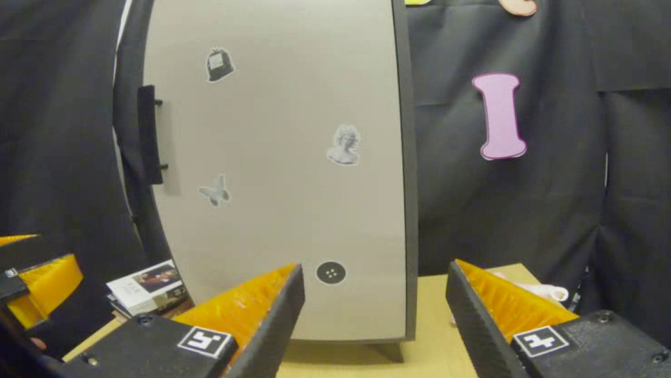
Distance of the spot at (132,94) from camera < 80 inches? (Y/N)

Y

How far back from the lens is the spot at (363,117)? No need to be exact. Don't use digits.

nine inches

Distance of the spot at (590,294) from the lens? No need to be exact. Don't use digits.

twenty-nine inches

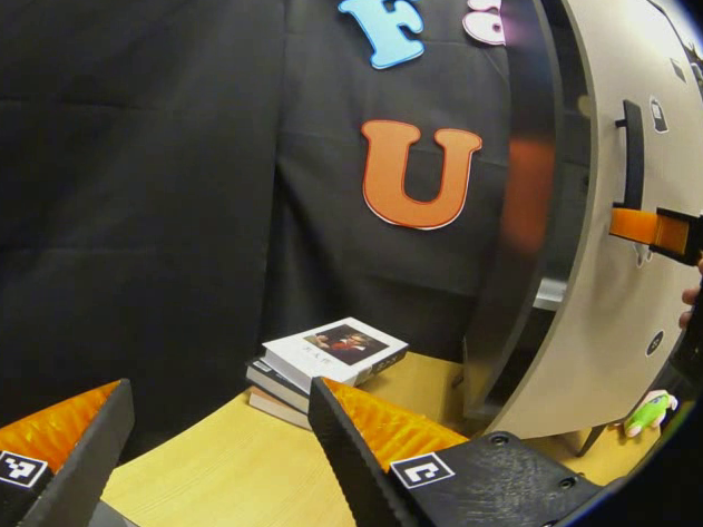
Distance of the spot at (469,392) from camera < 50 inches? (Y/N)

Y

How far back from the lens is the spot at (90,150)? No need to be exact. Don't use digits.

nineteen inches

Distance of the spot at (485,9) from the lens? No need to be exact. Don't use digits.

twenty-nine inches

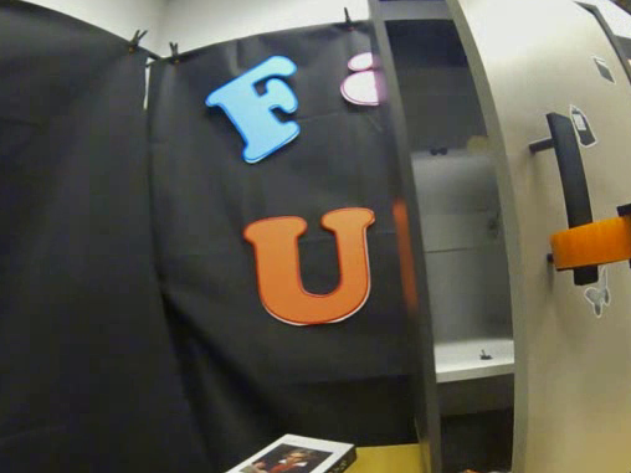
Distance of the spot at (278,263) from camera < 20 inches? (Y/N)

N

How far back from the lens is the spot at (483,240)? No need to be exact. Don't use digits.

twenty-seven inches

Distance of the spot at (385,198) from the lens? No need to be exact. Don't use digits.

thirty-seven inches

